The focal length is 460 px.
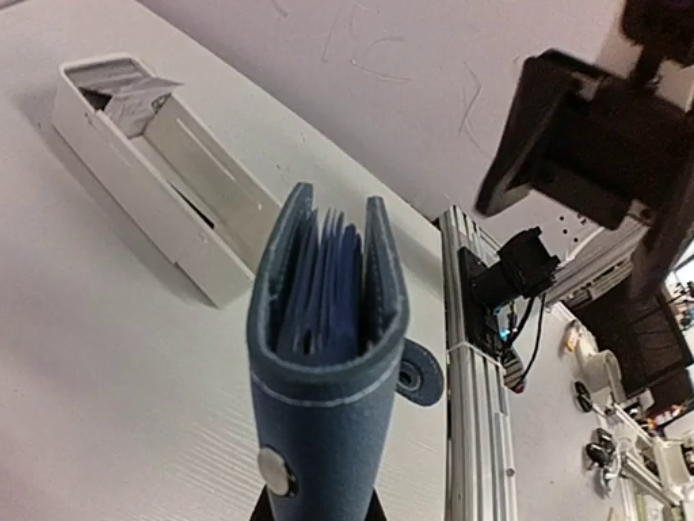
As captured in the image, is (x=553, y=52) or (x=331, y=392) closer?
(x=331, y=392)

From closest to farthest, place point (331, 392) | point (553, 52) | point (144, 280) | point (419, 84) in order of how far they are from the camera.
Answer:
point (331, 392)
point (553, 52)
point (144, 280)
point (419, 84)

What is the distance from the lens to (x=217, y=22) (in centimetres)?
62.9

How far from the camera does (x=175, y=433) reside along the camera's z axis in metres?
0.293

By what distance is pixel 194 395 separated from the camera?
320mm

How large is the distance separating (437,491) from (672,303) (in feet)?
8.852

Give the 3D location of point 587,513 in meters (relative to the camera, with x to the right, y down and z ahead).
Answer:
(0.384, 0.392, 0.585)

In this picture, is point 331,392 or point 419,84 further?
point 419,84

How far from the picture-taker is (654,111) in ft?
0.524

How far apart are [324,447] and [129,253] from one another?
351 millimetres

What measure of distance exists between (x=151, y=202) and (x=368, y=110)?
451 mm

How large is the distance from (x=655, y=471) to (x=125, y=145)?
1.232m

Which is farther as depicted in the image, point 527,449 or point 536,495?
point 527,449

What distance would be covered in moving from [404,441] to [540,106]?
1.201 ft

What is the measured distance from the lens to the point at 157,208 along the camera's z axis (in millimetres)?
346

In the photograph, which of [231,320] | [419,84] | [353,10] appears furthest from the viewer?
[419,84]

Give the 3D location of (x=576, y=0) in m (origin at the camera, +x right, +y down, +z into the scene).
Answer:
(0.343, -0.377, 0.549)

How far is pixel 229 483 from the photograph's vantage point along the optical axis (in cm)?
29.7

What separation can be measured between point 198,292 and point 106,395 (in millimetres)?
128

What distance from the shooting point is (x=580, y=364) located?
0.886 metres

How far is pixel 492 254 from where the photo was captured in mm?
835

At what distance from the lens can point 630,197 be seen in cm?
18.9

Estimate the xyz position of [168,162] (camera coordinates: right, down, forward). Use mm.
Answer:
(-177, -99, 430)
